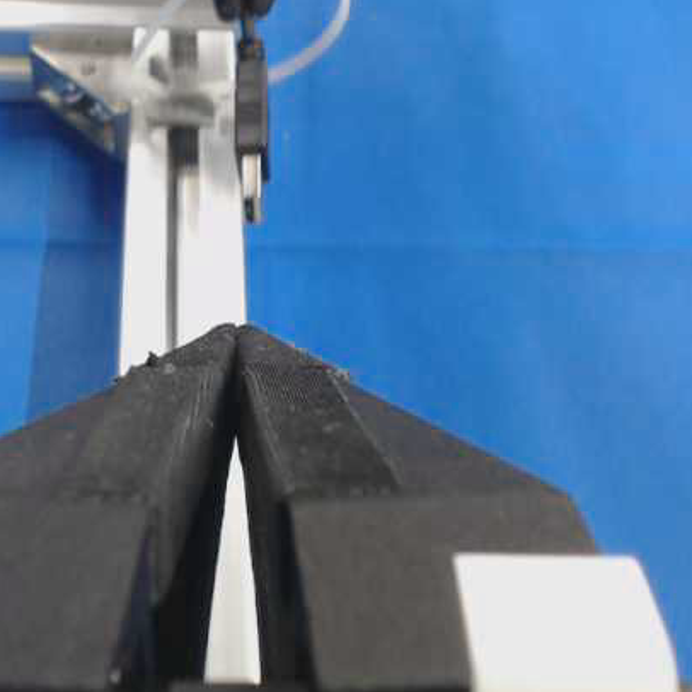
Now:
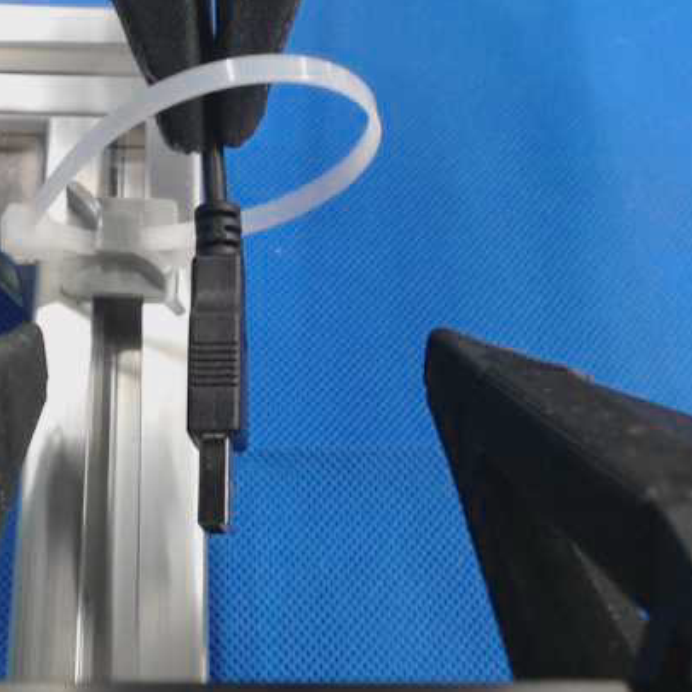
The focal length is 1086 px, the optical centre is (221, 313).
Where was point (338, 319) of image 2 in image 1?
[328, 172]
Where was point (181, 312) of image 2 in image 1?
[226, 128]
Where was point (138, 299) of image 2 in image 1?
[196, 127]
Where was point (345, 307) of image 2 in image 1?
[333, 166]
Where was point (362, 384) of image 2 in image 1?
[345, 208]
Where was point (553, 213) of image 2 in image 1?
[477, 114]
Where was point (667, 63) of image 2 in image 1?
[560, 28]
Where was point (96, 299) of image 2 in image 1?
[169, 127]
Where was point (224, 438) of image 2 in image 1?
[257, 153]
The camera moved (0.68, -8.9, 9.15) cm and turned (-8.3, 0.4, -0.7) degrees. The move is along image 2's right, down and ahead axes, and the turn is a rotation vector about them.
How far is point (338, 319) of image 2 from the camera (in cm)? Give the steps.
In image 1: (328, 172)
Lens distortion: small
Without the rotation = (328, 172) rotated by (8.3, -0.4, 0.7) degrees = (326, 9)
Parallax in y = 9 - 319 = -310 px
Pixels from centre = 9 - 313 = -304 px
Depth = (focal length * move down - pixels from centre * move ahead) / parallax = (1086 * (-8.9) - (-304) * 9.15) / (-310) = (-9665.4 - (-2781.6)) / (-310) = -6883.8 / (-310) = 22.2 cm
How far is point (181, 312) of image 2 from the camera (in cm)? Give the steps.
In image 1: (226, 128)
Lens distortion: small
Without the rotation = (226, 128) rotated by (8.3, -0.4, 0.7) degrees = (222, -39)
Parallax in y = -39 - 312 = -351 px
Pixels from centre = -39 - 313 = -352 px
Depth = (focal length * move down - pixels from centre * move ahead) / parallax = (1086 * (-8.9) - (-352) * 9.15) / (-351) = (-9665.4 - (-3220.8)) / (-351) = -6444.6 / (-351) = 18.4 cm
